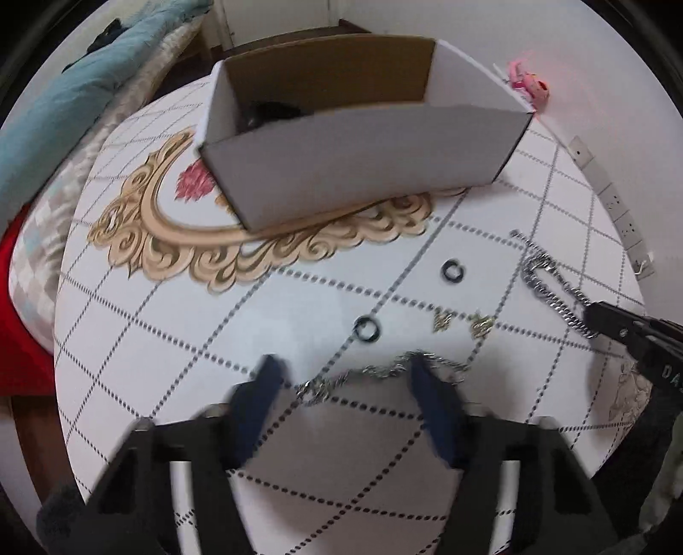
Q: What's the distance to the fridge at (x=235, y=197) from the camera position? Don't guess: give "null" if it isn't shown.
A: null
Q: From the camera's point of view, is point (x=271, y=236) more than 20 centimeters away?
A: No.
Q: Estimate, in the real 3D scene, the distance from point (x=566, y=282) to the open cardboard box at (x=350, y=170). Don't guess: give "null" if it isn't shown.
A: ~16.5 centimeters.
